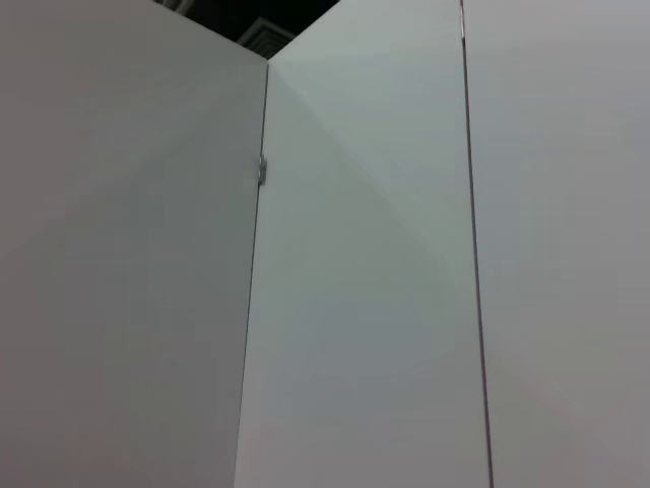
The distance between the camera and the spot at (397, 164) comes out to 69.9 cm.
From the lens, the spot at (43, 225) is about 71.3 cm away.
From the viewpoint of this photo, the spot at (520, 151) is 57.2 cm away.
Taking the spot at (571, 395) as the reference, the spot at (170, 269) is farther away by 31.9 cm.
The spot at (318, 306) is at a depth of 74.9 cm.
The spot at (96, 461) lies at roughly 69.2 cm from the camera.
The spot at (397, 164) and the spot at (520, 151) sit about 16.1 cm from each other.
